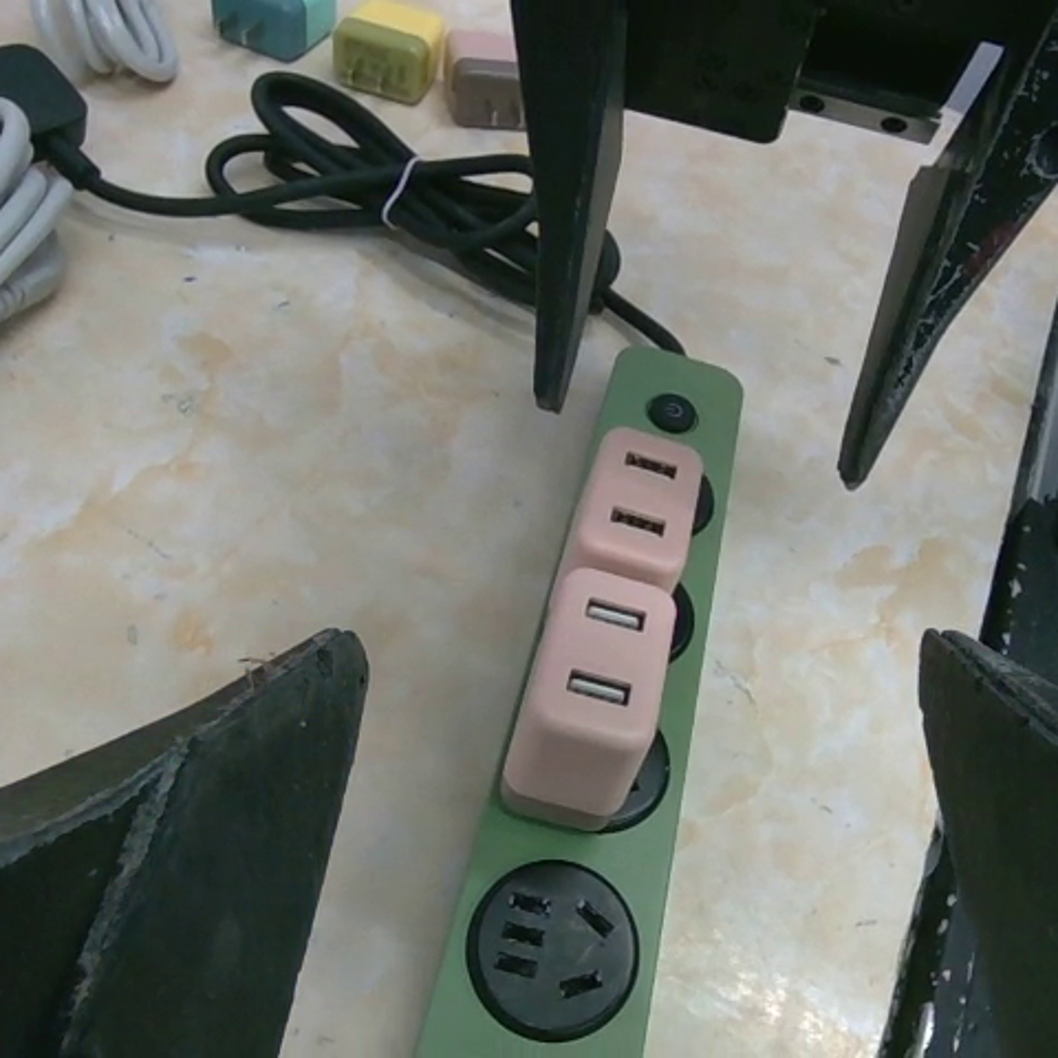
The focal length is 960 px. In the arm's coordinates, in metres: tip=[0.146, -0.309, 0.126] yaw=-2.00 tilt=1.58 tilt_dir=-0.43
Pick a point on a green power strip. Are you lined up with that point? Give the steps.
Green power strip: at (565, 955)
Where the gripper would land if it went straight down: (580, 812)
Offset right in the image ≈ 0.002 m
Offset up in the image ≈ -0.020 m
Image right, in the arm's axes = (cos(yaw), sin(yaw)) = (cos(-2.00), sin(-2.00)) = (-0.416, -0.909)
Image up, in the arm's axes = (-sin(yaw), cos(yaw)) = (0.909, -0.416)
Move = offset right × image right + offset up × image up = 0.002 × (-0.416, -0.909) + (-0.020) × (0.909, -0.416) = (-0.019, 0.007) m
Goal = tip + move = (0.146, -0.309) + (-0.019, 0.007) = (0.127, -0.302) m
Distance to move = √((-0.019)² + 0.007²) = 0.02025 m
Lined up (within 0.02 m)? 0.02025 ≥ 0.02, so no
